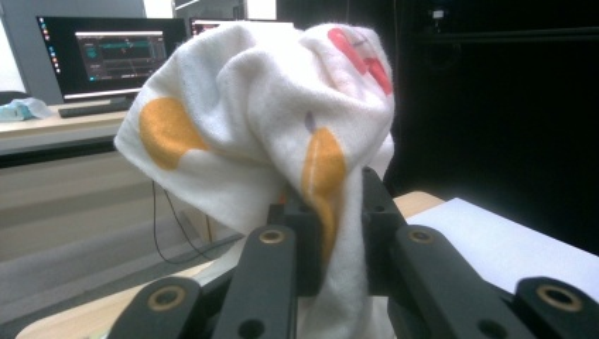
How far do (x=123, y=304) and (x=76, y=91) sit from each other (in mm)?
1272

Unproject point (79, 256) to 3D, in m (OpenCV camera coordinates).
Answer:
(-0.945, 0.372, 1.305)

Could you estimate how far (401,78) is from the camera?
1444 mm

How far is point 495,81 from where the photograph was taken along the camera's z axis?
115.6cm

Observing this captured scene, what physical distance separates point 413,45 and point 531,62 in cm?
49.2

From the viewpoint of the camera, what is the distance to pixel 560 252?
50.5cm

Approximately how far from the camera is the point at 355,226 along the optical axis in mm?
83

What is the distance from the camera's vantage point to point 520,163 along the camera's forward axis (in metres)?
1.106

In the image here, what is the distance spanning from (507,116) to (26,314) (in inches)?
76.75

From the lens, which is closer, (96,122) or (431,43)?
(96,122)

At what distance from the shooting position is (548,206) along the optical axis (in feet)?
3.424

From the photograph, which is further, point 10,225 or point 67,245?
point 67,245

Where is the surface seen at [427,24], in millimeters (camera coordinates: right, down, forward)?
(566, -644, 1354)

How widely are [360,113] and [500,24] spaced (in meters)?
1.367

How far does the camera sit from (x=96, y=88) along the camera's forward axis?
137.9 centimetres

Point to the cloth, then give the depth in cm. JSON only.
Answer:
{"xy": [262, 120], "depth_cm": 8.3}

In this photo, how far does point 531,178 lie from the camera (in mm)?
1081

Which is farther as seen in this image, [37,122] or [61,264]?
[61,264]
